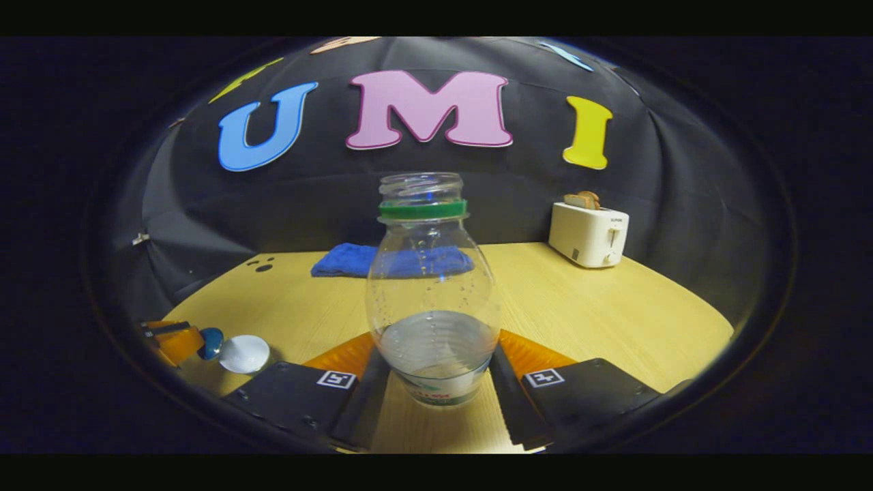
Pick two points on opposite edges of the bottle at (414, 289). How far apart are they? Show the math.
Actual size ≈ 5.9 cm
Endpoints: (366, 289), (496, 289)
Size in the image = 496 − 366 = 130 px
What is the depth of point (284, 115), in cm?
32.4
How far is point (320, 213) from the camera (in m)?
0.49
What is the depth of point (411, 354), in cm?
8.8
